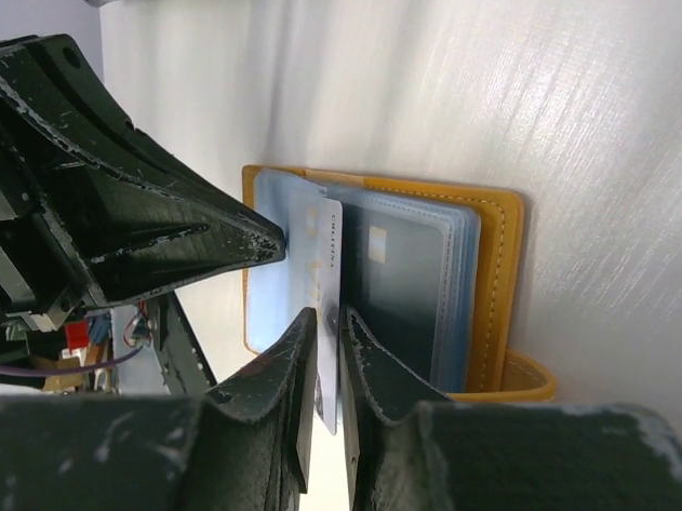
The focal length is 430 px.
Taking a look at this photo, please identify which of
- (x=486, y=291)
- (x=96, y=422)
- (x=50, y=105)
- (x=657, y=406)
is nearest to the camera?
(x=96, y=422)

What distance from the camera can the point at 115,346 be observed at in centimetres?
85.4

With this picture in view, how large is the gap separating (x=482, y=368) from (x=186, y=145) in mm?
279

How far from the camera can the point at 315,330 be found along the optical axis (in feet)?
0.440

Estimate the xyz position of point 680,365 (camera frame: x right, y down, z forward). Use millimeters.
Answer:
(66, 21, 81)

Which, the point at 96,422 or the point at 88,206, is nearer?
the point at 96,422

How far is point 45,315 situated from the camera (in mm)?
161

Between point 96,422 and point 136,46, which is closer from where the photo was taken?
point 96,422

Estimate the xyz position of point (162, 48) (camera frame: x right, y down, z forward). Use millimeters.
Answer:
(-144, -167, 338)

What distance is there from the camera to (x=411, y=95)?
13.0 centimetres

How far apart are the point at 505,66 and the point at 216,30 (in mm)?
201

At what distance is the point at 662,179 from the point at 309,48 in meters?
0.135

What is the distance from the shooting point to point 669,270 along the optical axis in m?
0.081

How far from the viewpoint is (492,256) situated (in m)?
0.111

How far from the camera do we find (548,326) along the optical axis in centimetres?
10.2

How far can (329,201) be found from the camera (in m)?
0.151

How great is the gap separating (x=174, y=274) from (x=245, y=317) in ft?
0.235

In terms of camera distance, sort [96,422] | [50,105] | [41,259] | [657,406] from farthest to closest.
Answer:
[41,259] → [50,105] → [657,406] → [96,422]

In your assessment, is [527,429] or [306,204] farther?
[306,204]

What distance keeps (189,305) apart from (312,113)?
0.837ft

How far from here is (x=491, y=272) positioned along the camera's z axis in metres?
0.112

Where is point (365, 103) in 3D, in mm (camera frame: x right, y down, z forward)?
(9, -53, 147)

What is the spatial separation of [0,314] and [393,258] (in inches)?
6.34
